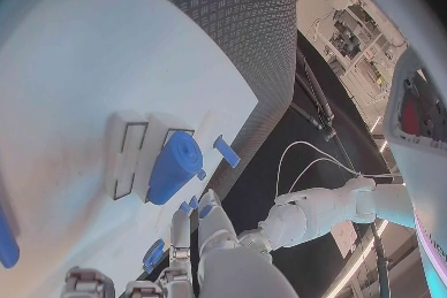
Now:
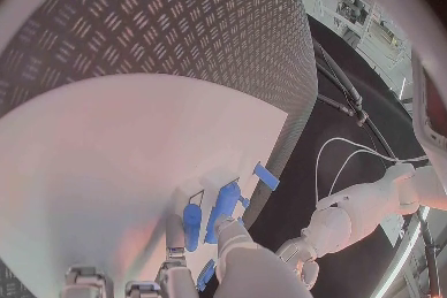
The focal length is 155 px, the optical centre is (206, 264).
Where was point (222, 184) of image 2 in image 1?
[172, 127]
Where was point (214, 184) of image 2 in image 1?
[163, 124]
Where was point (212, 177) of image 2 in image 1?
[162, 118]
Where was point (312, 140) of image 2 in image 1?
[279, 142]
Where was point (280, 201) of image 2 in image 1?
[240, 196]
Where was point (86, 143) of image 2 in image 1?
out of view
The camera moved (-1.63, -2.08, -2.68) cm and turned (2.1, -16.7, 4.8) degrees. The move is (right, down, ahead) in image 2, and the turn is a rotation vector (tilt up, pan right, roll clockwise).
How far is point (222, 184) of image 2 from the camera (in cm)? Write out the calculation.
Match in image 1: (172, 127)
Lens distortion: too large to triangulate
Depth: about 13.2 cm
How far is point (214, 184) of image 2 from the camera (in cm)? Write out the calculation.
Match in image 1: (163, 124)
Lens distortion: too large to triangulate
Depth: about 12.8 cm
